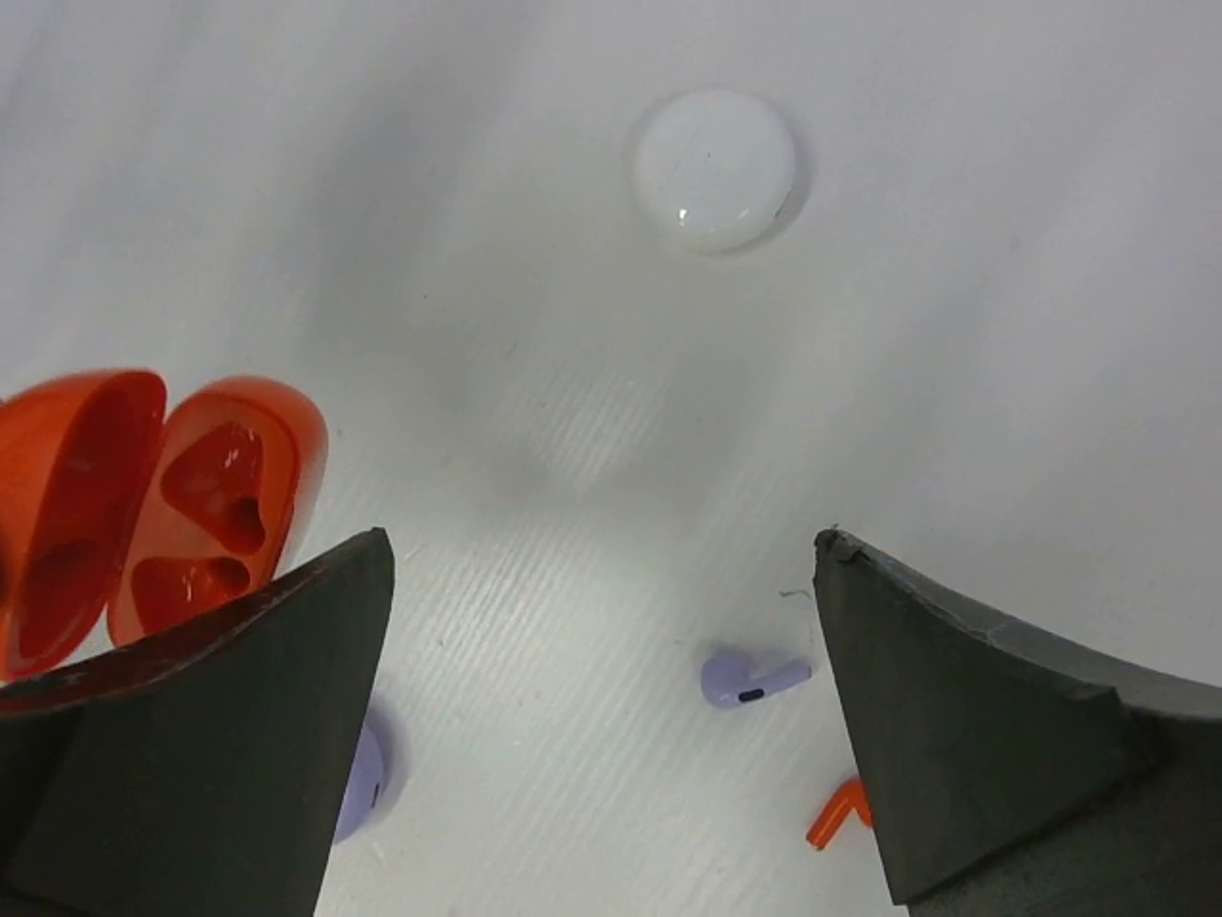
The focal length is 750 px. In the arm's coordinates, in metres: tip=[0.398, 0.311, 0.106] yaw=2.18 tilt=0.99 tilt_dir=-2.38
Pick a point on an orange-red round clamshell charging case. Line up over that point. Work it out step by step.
Orange-red round clamshell charging case: pixel (142, 516)
Where the gripper would land: (668, 535)
Offset right in the image: about -0.055 m
Offset up in the image: about 0.005 m
Image right, in the arm's axes = (cos(yaw), sin(yaw)) = (cos(2.18), sin(2.18)) = (-0.572, 0.820)
Image up, in the arm's axes = (-sin(yaw), cos(yaw)) = (-0.820, -0.572)
Move = offset right * image right + offset up * image up = -0.055 * (-0.572, 0.820) + 0.005 * (-0.820, -0.572) = (0.027, -0.048) m
Target = tip + move = (0.398, 0.311) + (0.027, -0.048) = (0.425, 0.263) m
Distance to move = sqrt(0.027^2 + (-0.048)^2) = 0.055 m
Lined up already (within 0.02 m)? 0.055 >= 0.02, so no
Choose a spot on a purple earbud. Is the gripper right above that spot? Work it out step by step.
Purple earbud: pixel (728, 682)
Where the gripper would land: (668, 535)
Offset right in the image: about 0.018 m
Offset up in the image: about -0.043 m
Image right, in the arm's axes = (cos(yaw), sin(yaw)) = (cos(2.18), sin(2.18)) = (-0.572, 0.820)
Image up, in the arm's axes = (-sin(yaw), cos(yaw)) = (-0.820, -0.572)
Move = offset right * image right + offset up * image up = 0.018 * (-0.572, 0.820) + (-0.043) * (-0.820, -0.572) = (0.025, 0.039) m
Target = tip + move = (0.398, 0.311) + (0.025, 0.039) = (0.423, 0.350) m
Distance to move = sqrt(0.025^2 + 0.039^2) = 0.046 m
Lined up (within 0.02 m)? 0.046 >= 0.02, so no
